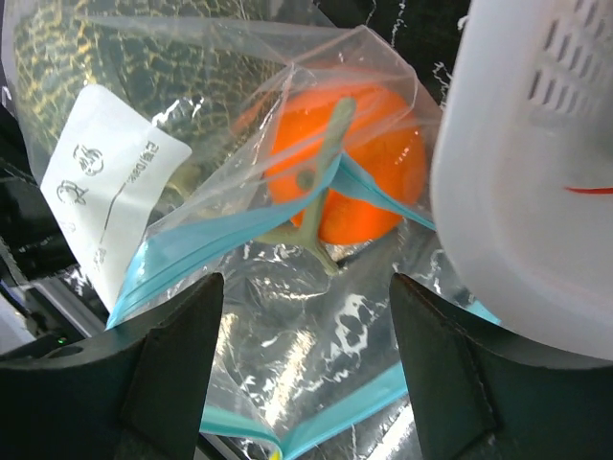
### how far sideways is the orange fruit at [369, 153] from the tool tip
Looks like 27 millimetres to the right.

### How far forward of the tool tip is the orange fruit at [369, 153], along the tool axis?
45 millimetres from the fingertips.

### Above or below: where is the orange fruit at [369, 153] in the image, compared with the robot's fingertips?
In the image, the orange fruit at [369, 153] is above the robot's fingertips.

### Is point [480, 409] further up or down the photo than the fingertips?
In the photo, point [480, 409] appears further down.

